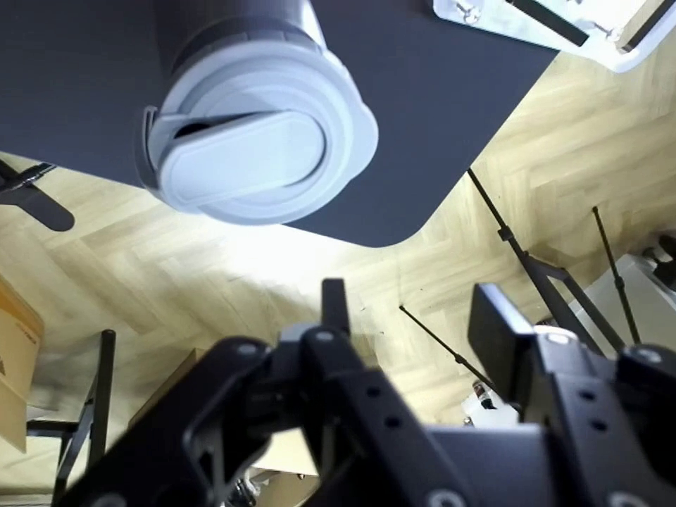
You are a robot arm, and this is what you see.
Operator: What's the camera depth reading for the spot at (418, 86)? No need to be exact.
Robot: 0.48m.
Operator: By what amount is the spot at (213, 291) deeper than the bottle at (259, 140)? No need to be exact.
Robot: 1.45m.
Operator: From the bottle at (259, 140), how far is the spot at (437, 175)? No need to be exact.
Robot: 0.37m.
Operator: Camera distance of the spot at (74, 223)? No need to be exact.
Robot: 1.36m.
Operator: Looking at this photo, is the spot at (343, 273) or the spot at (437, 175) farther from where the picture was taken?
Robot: The spot at (343, 273).
